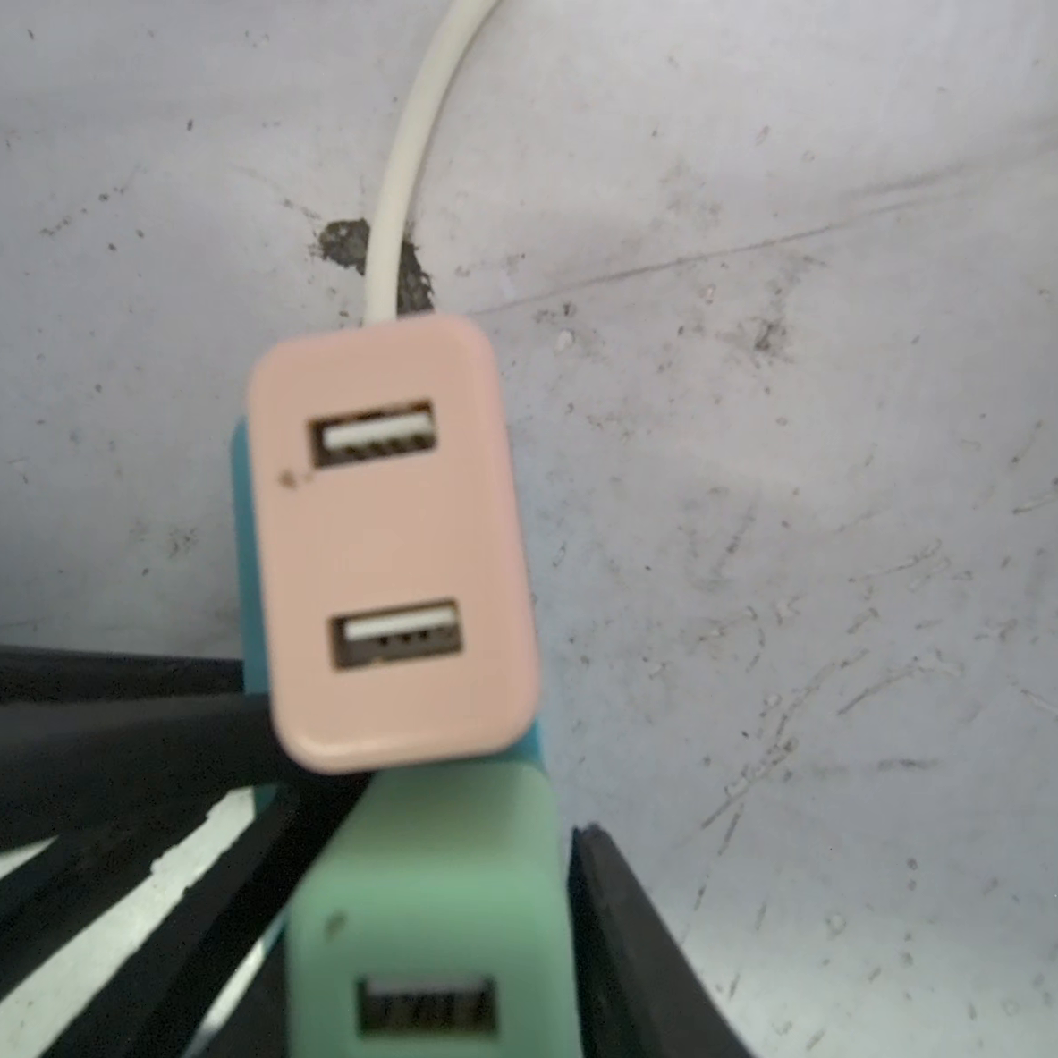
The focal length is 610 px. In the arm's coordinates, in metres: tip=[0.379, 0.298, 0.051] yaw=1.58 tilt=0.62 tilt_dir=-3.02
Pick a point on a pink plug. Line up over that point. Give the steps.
Pink plug: at (390, 538)
Spot straight below the gripper: (474, 800)
Gap right in the picture ≈ -0.003 m
Gap up in the picture ≈ 0.042 m
Picture right, in the arm's axes = (cos(yaw), sin(yaw)) = (cos(1.58), sin(1.58)) = (-0.009, 1.000)
Picture up, in the arm's axes = (-sin(yaw), cos(yaw)) = (-1.000, -0.009)
Move = gap right · picture right + gap up · picture up = -0.003 · (-0.009, 1.000) + 0.042 · (-1.000, -0.009) = (-0.042, -0.003) m
New position = tip + move = (0.379, 0.298) + (-0.042, -0.003) = (0.337, 0.295) m
Length of the move = √((-0.042)² + (-0.003)²) = 0.042 m
Already lined up (within 0.02 m)? 0.042 ≥ 0.02, so no
